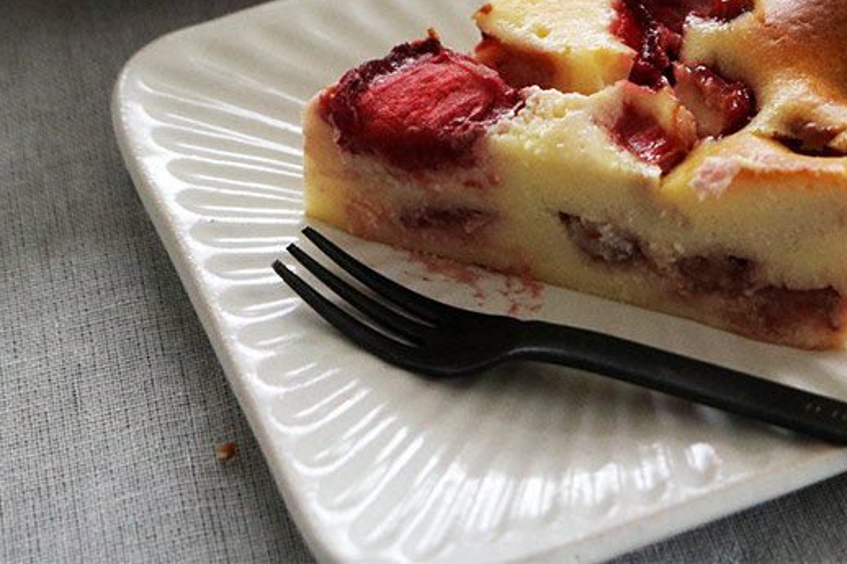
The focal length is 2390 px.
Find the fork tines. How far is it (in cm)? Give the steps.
Location: (380, 309)
Endpoints: (286, 250), (424, 337)
Size in pixels = sqrt((424 - 286)^2 + (337 - 250)^2) = 163 px
Actual size ≈ 2.8 cm
Distance = focal length * actual size / size in pixels = 2390 * 2.8 / 163 = 41.1 cm
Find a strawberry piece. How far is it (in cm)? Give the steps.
Location: (417, 105)
Endpoints: (322, 115), (520, 97)
Size in pixels = sqrt((520 - 322)^2 + (115 - 97)^2) = 199 px
Actual size ≈ 3.5 cm
Distance = focal length * actual size / size in pixels = 2390 * 3.5 / 199 = 42.0 cm
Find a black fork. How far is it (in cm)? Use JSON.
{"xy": [640, 365], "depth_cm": 39.0}
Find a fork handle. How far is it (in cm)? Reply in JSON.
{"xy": [806, 412], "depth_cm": 37.7}
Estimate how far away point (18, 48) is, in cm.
49.2
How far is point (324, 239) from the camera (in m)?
0.416
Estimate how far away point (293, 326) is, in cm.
40.5
